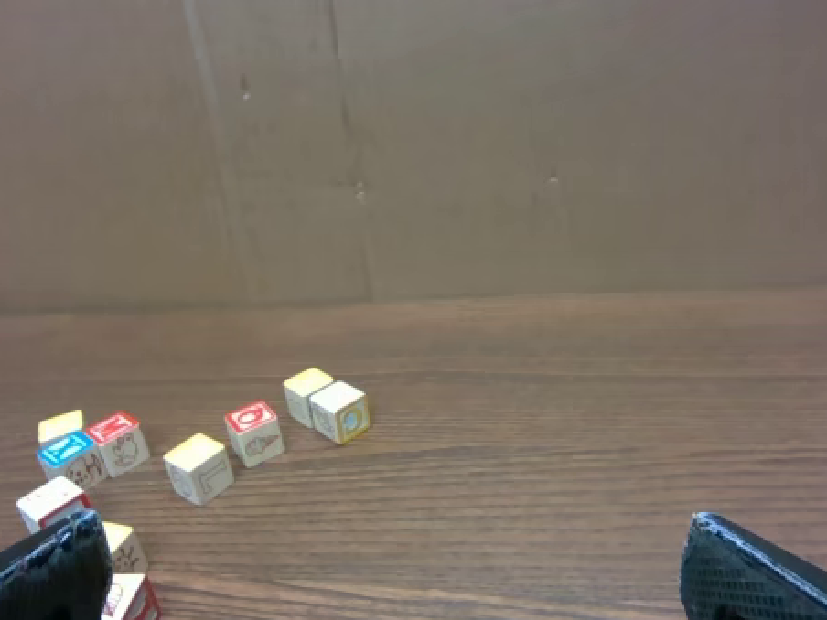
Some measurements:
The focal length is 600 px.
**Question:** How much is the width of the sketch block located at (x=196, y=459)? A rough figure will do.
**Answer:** Just about 4 cm.

